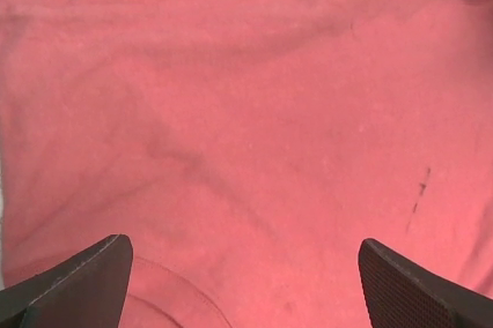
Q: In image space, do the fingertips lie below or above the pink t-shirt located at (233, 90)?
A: The fingertips appear below the pink t-shirt located at (233, 90) in the image.
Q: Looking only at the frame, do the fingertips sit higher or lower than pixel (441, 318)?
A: In the frame, the fingertips appear higher than pixel (441, 318).
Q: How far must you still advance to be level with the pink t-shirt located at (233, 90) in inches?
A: Close to 5.4 in.
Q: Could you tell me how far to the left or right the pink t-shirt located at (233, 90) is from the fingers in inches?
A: For the pink t-shirt located at (233, 90): 0.3 in to the left.
